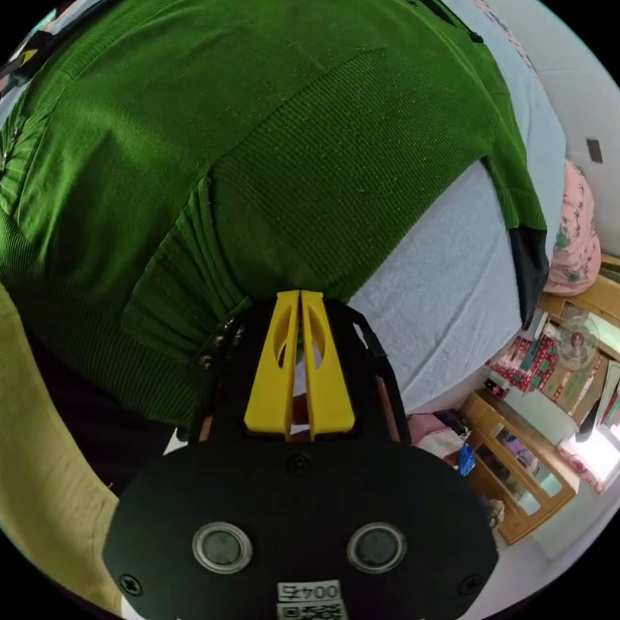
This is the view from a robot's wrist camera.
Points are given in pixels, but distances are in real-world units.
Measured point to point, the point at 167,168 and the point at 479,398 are 300.3 cm apart.
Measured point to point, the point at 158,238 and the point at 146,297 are 4.6 cm apart.
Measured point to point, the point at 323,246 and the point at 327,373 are 10.9 cm apart.
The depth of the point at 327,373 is 7.6 cm.
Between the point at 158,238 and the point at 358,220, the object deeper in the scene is the point at 358,220.
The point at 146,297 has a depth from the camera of 13.3 cm.
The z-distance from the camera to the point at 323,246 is 15.7 cm.
